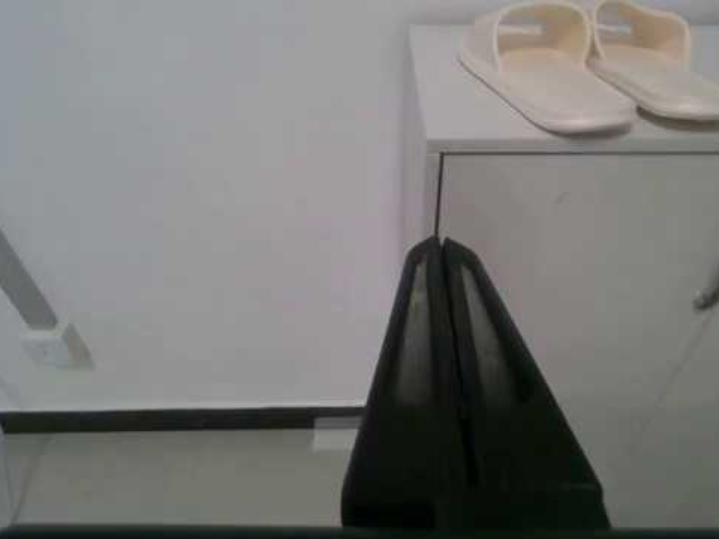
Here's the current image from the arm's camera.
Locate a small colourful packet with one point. can't see any small colourful packet
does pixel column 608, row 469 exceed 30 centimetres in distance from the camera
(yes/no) yes
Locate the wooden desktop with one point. not in this picture
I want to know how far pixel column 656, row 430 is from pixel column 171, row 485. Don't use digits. sixty-two centimetres
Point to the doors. column 599, row 300
